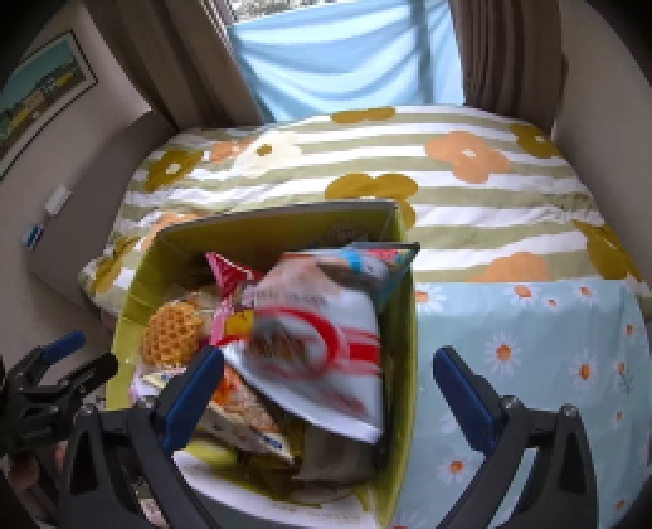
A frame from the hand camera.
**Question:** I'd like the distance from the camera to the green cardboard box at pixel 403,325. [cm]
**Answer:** Around 16.3cm

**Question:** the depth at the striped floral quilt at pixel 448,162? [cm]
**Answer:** Around 63.6cm

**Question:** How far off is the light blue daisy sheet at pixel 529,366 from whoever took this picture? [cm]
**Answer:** Around 20.5cm

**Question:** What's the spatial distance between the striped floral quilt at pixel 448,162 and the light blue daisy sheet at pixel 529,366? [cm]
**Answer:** Around 63.9cm

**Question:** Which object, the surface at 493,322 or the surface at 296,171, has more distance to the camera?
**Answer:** The surface at 296,171

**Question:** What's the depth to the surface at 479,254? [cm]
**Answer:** Around 48.0cm

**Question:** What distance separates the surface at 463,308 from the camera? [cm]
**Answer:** Around 26.9cm

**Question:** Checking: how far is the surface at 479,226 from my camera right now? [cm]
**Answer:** Around 52.3cm

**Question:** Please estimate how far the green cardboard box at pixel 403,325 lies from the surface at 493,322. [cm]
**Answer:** Around 17.1cm

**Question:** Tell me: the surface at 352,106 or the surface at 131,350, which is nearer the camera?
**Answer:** The surface at 131,350

